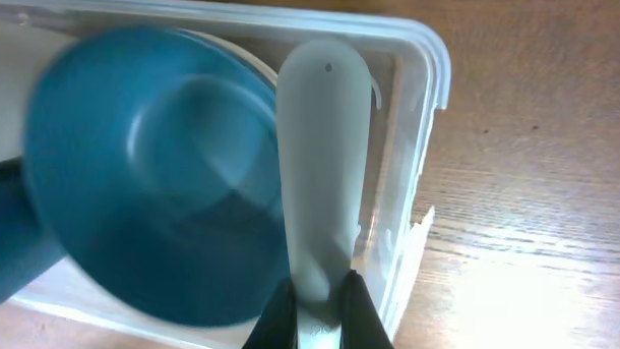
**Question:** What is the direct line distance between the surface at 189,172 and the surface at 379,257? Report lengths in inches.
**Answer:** About 6.3 in.

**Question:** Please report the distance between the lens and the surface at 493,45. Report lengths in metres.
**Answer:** About 0.200 m.

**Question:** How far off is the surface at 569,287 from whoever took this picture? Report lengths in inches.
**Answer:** About 9.5 in.

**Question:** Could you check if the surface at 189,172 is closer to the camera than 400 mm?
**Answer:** Yes.

